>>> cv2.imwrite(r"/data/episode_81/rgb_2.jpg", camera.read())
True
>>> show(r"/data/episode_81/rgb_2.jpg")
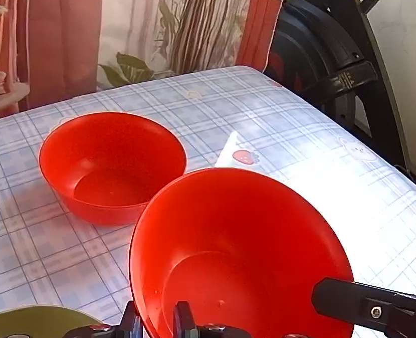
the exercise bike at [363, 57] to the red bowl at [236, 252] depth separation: 53.4 centimeters
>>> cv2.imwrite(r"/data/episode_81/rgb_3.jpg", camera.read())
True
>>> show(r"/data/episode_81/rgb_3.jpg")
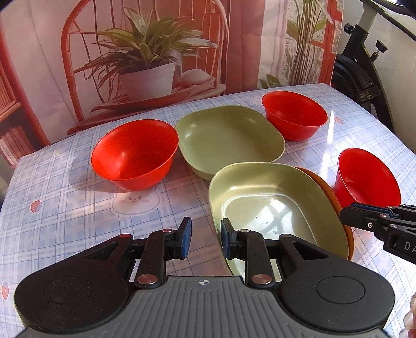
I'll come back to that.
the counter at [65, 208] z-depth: 23.2 centimeters
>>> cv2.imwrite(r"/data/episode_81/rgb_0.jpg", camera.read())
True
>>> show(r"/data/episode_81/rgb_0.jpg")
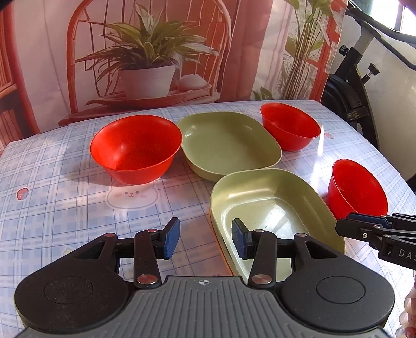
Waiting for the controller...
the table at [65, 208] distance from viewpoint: 20.3 centimeters
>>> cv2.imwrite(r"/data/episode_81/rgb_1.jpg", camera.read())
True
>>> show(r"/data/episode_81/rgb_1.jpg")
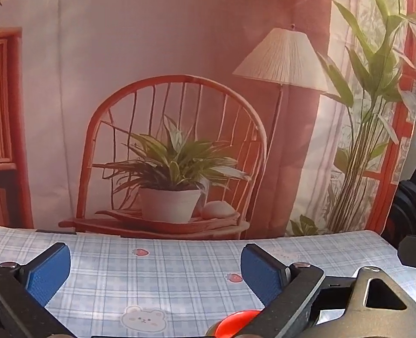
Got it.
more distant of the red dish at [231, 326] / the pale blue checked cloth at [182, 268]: the pale blue checked cloth
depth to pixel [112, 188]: 68.8 centimeters
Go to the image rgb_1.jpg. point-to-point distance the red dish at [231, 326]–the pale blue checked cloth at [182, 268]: 22.3 centimeters
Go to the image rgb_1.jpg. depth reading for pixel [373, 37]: 69.6 centimeters
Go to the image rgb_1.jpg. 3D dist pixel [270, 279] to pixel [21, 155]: 64.9 centimeters
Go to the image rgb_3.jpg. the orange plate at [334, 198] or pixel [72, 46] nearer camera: the orange plate at [334, 198]
